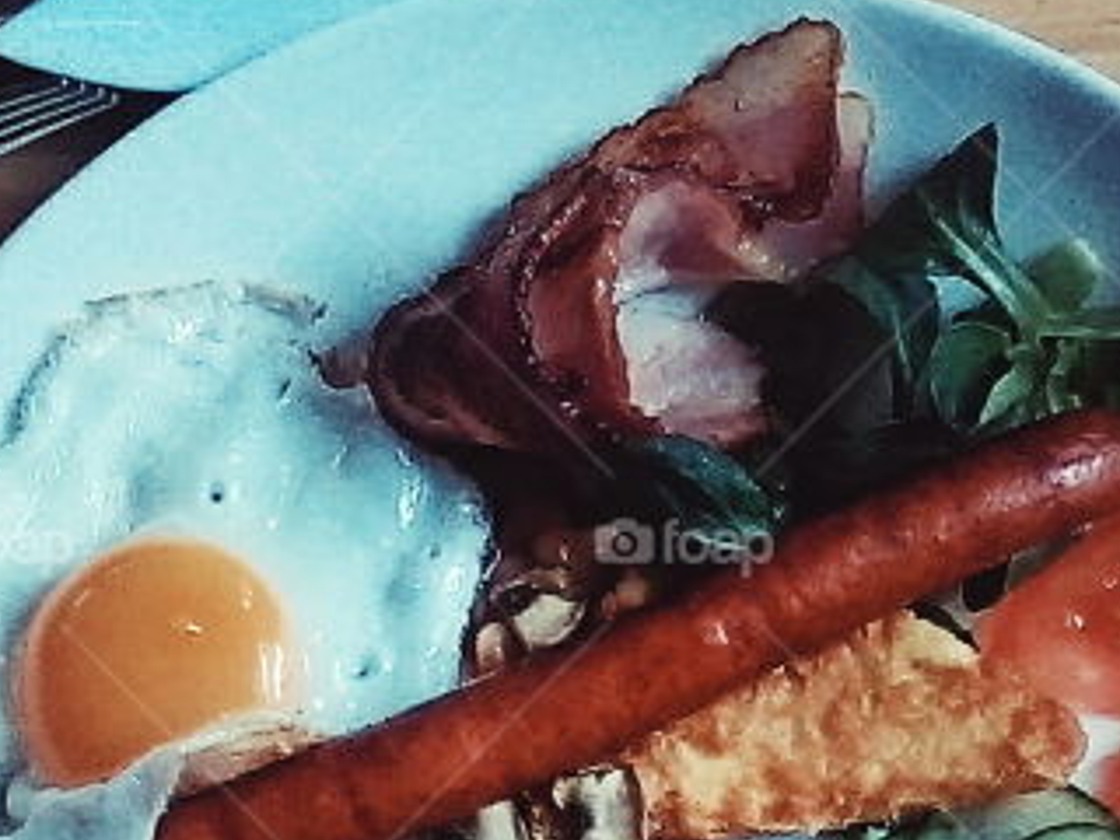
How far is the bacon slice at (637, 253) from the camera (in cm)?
56.7
